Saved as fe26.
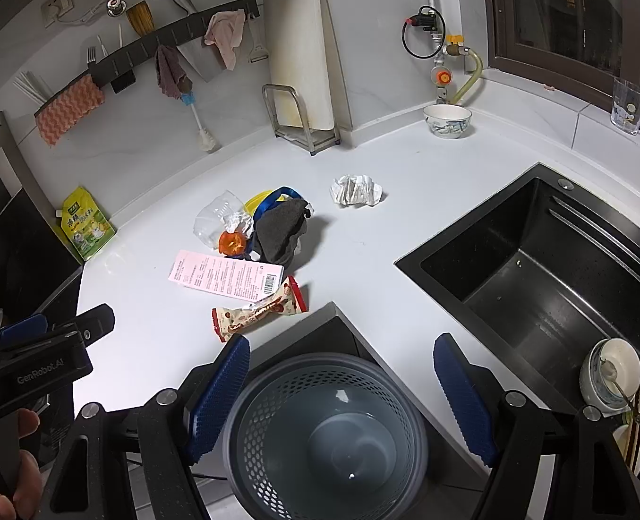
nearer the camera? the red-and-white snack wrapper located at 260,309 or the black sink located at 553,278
Between the red-and-white snack wrapper located at 260,309 and the black sink located at 553,278, the one more in the foreground is the red-and-white snack wrapper.
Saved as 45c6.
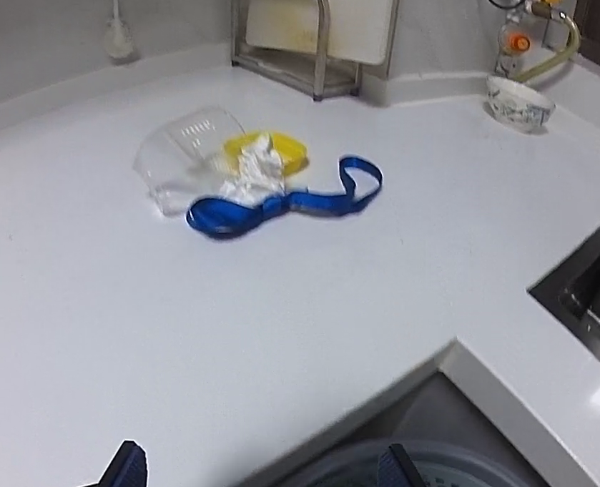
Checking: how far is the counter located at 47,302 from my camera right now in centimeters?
In this image, the depth of the counter located at 47,302 is roughly 26.8 centimeters.
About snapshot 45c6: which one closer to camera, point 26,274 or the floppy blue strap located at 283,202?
Of point 26,274 and the floppy blue strap located at 283,202, the lower depth value goes to point 26,274.
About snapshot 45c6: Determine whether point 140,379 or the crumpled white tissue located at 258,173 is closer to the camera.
Comparing point 140,379 with the crumpled white tissue located at 258,173, the nearer to the camera is point 140,379.
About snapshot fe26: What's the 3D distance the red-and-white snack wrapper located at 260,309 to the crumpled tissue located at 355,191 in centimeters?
Measured point to point, the red-and-white snack wrapper located at 260,309 and the crumpled tissue located at 355,191 are 24.6 centimeters apart.
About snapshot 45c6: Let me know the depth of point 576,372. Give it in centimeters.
From where the picture was taken, point 576,372 is about 26.6 centimeters away.
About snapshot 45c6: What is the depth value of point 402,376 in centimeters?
The camera is separated from point 402,376 by 25.2 centimeters.
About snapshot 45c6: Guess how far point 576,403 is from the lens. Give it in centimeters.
The z-distance from the camera to point 576,403 is 24.4 centimeters.
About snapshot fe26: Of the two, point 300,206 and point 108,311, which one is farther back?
Comparing how far point 300,206 and point 108,311 are from the camera, the farther is point 300,206.
